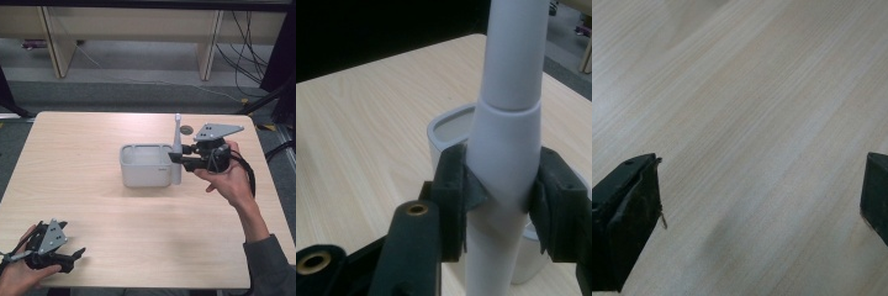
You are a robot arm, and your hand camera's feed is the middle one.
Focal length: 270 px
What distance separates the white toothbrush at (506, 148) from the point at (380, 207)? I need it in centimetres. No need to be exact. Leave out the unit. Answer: 27
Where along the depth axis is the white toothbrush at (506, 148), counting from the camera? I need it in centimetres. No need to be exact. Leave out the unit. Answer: 8
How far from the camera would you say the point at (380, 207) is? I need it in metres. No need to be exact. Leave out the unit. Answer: 0.33
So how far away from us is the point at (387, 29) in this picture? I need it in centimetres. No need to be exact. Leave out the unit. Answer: 69
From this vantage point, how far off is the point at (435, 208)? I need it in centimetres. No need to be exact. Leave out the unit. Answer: 7
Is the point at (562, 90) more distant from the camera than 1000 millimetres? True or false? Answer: false
